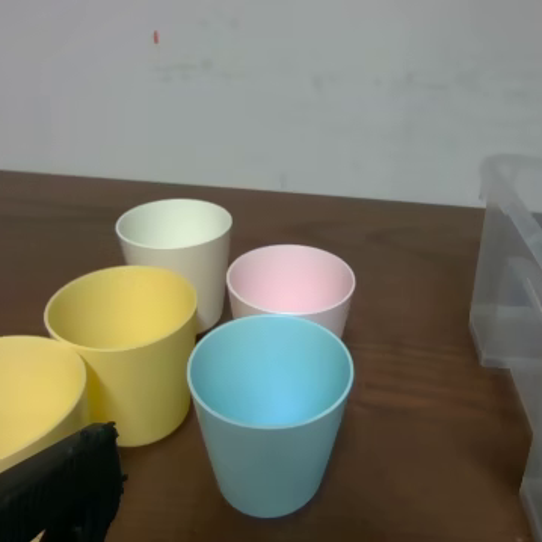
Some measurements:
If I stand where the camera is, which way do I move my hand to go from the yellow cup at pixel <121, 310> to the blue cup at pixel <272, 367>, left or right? right
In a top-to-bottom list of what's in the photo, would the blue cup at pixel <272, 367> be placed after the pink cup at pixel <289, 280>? yes
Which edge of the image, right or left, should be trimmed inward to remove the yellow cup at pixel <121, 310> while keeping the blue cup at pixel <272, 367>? left
